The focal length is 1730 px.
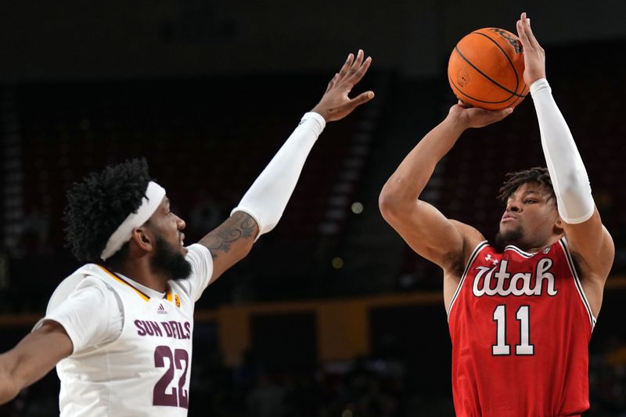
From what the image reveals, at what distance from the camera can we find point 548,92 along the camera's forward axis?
6574mm

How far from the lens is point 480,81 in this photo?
23.5ft

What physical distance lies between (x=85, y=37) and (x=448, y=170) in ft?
25.6

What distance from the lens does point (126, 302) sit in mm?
5513

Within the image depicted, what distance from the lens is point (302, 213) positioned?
25.6m

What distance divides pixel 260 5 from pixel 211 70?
156 centimetres

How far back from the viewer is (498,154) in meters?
27.4

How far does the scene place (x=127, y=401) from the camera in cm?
537

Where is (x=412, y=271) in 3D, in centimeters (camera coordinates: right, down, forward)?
(128, 80, 2218)

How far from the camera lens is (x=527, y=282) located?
6848mm

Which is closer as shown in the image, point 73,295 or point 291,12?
point 73,295

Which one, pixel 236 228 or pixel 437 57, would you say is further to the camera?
pixel 437 57

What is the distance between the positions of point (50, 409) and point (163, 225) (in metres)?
12.9

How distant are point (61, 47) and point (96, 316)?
26.6 m

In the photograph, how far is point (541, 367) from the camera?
21.7 feet

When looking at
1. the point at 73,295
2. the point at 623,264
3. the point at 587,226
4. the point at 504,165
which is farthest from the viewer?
the point at 504,165

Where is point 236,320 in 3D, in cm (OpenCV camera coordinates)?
(-96, 141, 2176)

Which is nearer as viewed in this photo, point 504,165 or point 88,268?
point 88,268

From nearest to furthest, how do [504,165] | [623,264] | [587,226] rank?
[587,226] < [623,264] < [504,165]

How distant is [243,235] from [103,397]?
1.78 m

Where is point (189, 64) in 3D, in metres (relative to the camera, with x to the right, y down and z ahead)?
(-2.24, -2.61, 31.43)

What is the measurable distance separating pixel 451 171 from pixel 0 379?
22.9 m

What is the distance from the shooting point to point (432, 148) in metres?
6.98
